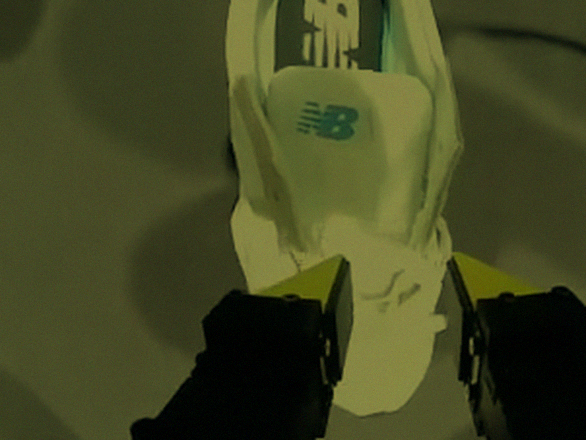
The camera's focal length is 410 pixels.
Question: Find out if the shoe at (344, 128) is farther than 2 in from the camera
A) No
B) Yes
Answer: B)

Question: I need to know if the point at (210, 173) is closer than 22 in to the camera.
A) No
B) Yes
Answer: B)

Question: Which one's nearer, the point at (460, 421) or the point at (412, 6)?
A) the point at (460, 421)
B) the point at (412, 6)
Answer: B)

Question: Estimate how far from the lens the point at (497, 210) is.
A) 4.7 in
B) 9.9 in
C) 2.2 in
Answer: B)

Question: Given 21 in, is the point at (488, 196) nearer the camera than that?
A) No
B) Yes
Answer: B)

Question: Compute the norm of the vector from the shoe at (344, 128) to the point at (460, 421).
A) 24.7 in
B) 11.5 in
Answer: B)

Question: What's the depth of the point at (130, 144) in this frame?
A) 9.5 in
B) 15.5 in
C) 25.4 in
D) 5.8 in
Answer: A)

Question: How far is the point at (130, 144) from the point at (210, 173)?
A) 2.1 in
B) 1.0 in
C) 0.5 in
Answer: A)

